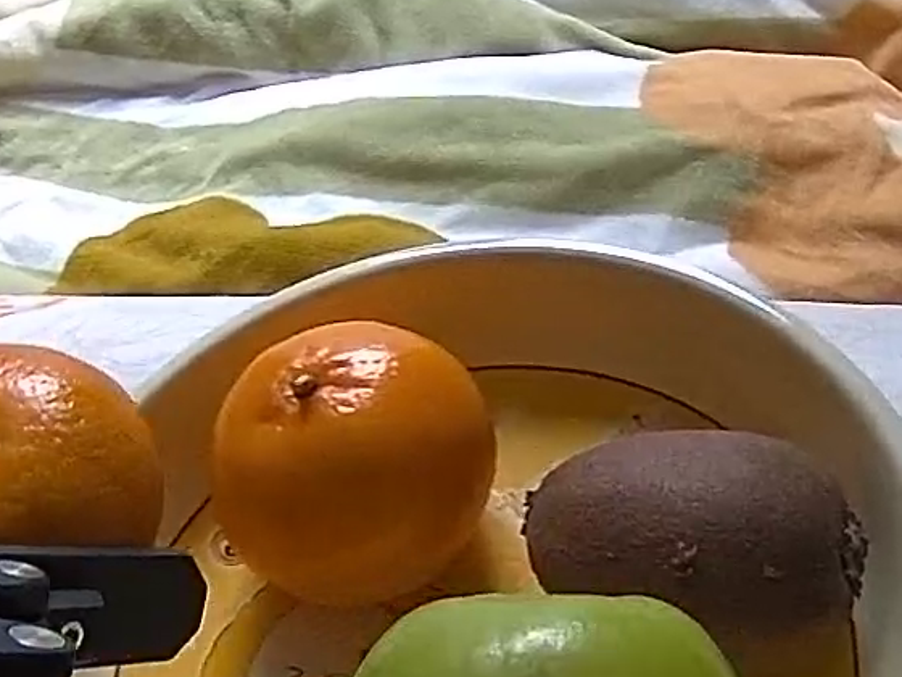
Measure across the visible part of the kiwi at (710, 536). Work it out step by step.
Real span ≈ 6.4 cm
Edge pixels: (555, 464), (853, 603)
Span in pixels = √((853 − 555)² + (603 − 464)²) = 329 px
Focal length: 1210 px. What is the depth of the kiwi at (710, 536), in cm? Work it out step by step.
Distance = focal length × real span / span in pixels = 1210 × 6.4 / 329 = 23.5 cm
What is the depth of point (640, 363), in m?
0.280
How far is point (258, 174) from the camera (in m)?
0.656
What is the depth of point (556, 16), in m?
0.690
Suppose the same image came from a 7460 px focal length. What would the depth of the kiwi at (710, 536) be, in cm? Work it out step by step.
Distance = focal length × real span / span in pixels = 7460 × 6.4 / 329 = 145.1 cm
